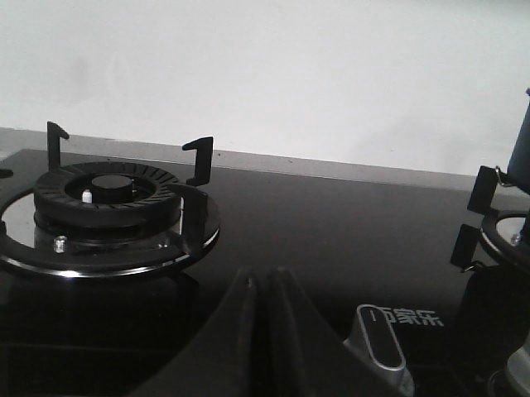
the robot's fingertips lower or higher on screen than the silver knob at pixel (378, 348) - higher
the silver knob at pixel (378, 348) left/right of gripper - right
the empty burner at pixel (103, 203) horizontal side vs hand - left
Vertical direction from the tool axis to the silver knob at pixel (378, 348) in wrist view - down
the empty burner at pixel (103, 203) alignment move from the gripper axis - left 12 cm / down 5 cm
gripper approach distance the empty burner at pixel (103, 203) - 19 cm
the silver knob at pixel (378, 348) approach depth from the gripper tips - 4 cm
